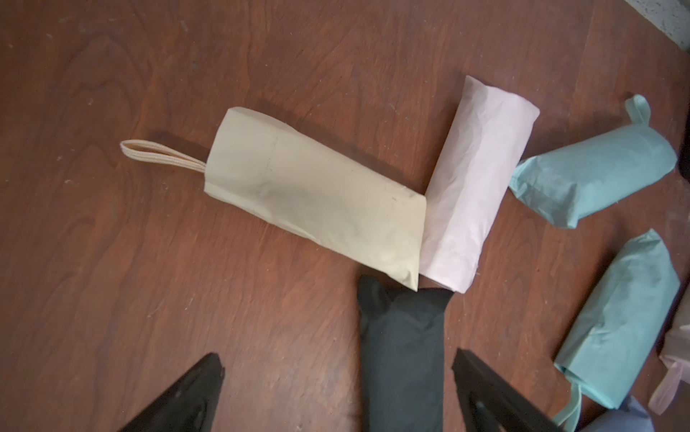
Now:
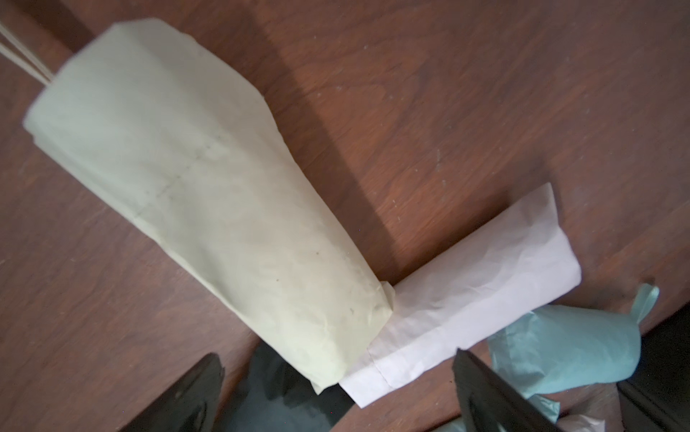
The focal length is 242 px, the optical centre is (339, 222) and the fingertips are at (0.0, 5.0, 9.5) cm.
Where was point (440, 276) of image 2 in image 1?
[443, 166]
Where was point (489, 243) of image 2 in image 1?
[457, 127]
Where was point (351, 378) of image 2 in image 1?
[432, 267]
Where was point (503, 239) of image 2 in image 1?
[463, 118]
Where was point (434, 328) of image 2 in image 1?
[461, 192]
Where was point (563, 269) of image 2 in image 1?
[512, 103]
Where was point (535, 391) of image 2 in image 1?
[585, 211]
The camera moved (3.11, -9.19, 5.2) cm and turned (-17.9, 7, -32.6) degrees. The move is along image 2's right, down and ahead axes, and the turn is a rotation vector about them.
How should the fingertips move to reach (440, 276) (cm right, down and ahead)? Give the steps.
In image 1: (443, 166)
Lens distortion: small
Without the rotation = (443, 166) rotated by (17.9, -7, 32.6) degrees = (453, 150)
Disparity in y = 150 - 276 = -126 px
Pixels from centre = 150 - 222 = -72 px
Depth = (focal length × move down - pixels from centre × move ahead) / disparity = (242 × (-9.19) - (-72) × 5.2) / (-126) = (-2223.98 - (-374.4)) / (-126) = -1849.58 / (-126) = 14.7 cm
Right of the camera ≈ 6.1 cm
Down from the camera ≈ 3.1 cm
Offset = (right, down, depth) - fingertips = (6.1, 3.1, 14.7) - (0.0, 5.0, 9.5) = (6.1, -1.9, 5.2) cm
Is that point where the fingertips would close? no
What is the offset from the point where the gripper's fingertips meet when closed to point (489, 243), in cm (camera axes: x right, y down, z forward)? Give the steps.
In image 1: (457, 127)
Lens distortion: small
Without the rotation = (457, 127) rotated by (17.9, -7, 32.6) degrees = (492, 122)
Disparity in y = 122 - 243 = -121 px
Pixels from centre = 122 - 222 = -100 px
Depth = (focal length × move down - pixels from centre × move ahead) / disparity = (242 × (-9.19) - (-100) × 5.2) / (-121) = (-2223.98 - (-520)) / (-121) = -1703.98 / (-121) = 14.1 cm
Right of the camera = (x - centre x) × depth / focal length = (489 - 339) × 14.1 / 242 = 8.7 cm
Down from the camera = (y - centre y) × depth / focal length = (243 - 222) × 14.1 / 242 = 1.2 cm
Offset = (right, down, depth) - fingertips = (8.7, 1.2, 14.1) - (0.0, 5.0, 9.5) = (8.7, -3.8, 4.6) cm
Is that point where the fingertips would close? no
